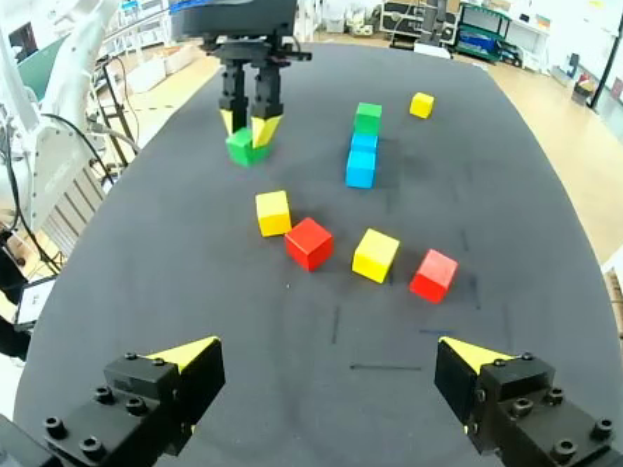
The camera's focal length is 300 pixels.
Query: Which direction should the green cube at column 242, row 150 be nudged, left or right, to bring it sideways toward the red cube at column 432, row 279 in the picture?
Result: right
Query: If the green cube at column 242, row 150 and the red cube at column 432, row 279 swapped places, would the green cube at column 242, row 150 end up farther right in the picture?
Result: yes
